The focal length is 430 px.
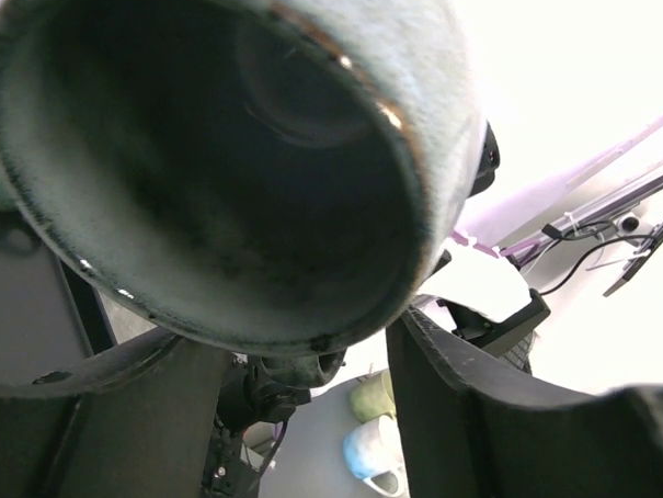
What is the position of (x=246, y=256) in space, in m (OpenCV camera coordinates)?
(-0.022, 0.002, 0.109)

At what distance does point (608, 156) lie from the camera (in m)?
0.782

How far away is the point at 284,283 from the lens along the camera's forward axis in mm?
104

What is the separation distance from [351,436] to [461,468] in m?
0.772

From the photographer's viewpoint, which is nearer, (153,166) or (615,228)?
(153,166)

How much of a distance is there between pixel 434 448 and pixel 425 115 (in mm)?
60

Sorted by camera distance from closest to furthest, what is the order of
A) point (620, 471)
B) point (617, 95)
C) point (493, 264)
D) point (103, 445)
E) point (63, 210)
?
point (620, 471), point (103, 445), point (63, 210), point (493, 264), point (617, 95)

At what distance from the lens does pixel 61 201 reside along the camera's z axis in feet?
0.277

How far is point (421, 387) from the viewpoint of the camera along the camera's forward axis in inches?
3.62

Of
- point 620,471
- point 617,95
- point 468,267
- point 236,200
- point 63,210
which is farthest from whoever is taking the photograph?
point 617,95

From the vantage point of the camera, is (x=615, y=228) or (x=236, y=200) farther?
(x=615, y=228)

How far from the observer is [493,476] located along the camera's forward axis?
60 millimetres

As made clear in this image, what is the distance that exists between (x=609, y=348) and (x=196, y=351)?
1.224 meters

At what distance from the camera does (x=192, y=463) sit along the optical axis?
4.20 inches

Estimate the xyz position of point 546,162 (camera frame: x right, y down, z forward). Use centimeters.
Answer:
(38.3, -15.4, 76.8)

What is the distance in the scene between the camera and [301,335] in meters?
0.090

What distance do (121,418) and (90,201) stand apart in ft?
0.152

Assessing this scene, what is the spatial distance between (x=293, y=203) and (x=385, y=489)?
2.633 feet

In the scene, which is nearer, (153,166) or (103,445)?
(103,445)

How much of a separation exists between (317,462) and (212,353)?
2.131 feet

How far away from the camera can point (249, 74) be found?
114 mm

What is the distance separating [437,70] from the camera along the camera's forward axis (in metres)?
0.064

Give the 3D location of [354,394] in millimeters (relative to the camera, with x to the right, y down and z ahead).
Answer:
(47, 296, 873)
